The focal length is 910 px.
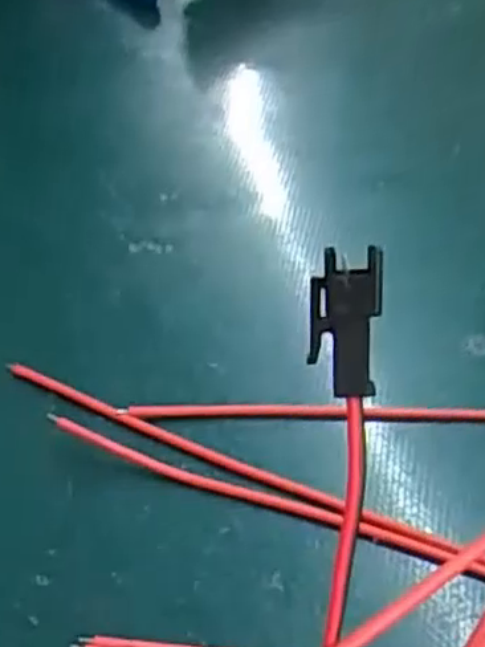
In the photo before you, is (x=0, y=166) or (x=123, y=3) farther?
(x=123, y=3)

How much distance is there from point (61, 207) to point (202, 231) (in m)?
0.047

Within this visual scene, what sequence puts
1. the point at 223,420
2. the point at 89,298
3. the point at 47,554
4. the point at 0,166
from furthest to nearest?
1. the point at 0,166
2. the point at 89,298
3. the point at 223,420
4. the point at 47,554

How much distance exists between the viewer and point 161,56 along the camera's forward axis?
358 millimetres

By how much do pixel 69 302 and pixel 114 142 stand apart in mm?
77

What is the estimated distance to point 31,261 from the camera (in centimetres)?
27.2

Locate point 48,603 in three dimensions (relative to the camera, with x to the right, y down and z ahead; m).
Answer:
(-0.043, 0.061, 0.192)

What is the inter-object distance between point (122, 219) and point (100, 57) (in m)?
0.096

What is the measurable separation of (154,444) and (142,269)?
6.7 centimetres

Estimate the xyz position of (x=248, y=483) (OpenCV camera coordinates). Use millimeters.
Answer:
(1, 38, 213)

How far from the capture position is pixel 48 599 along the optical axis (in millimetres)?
192

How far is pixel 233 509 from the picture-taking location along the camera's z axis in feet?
0.683

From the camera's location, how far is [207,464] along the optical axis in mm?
217

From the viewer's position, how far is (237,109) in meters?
0.333

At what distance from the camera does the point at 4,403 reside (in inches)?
9.28

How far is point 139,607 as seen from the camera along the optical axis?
0.190 metres

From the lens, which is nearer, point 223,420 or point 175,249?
point 223,420

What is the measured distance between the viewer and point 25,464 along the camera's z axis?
0.731 ft

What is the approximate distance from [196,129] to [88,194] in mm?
51

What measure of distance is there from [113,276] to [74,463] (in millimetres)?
67

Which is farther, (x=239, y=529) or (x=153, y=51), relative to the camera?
(x=153, y=51)

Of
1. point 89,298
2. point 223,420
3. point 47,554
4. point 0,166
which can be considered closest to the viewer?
point 47,554

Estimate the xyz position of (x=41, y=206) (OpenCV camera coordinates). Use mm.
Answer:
(-64, -37, 294)
